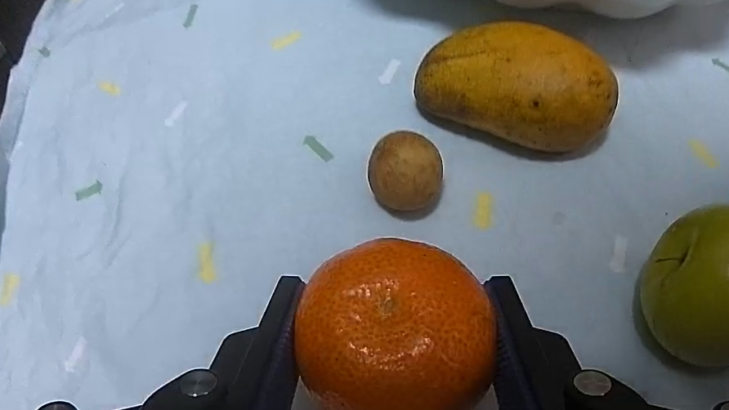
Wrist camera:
**Which half of the picture (right or left) would you mask so that the mango-like yellow-brown fruit at pixel (524,83) disappears?**
right

**Dragging the mouse pointer from the small brownish round fruit at pixel (406,171) to the mango-like yellow-brown fruit at pixel (524,83) in this image, which way would it move, right or left?**
right

**Which of the mango-like yellow-brown fruit at pixel (524,83) or the tangerine at pixel (392,319) sits with a smaller gap to the image's upper border?**
the mango-like yellow-brown fruit

**If a cord tied at the lens exactly reached the tangerine at pixel (392,319), would it be too short for the mango-like yellow-brown fruit at pixel (524,83)?**
yes

